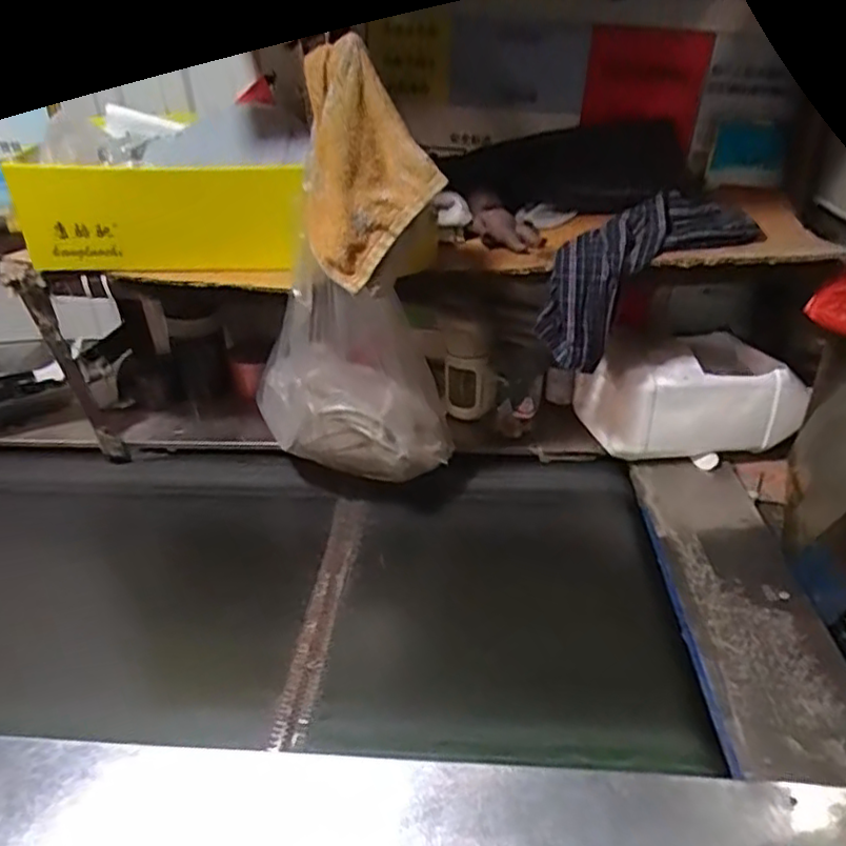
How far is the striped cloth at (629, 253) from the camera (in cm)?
81.8
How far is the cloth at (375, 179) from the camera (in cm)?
67.3
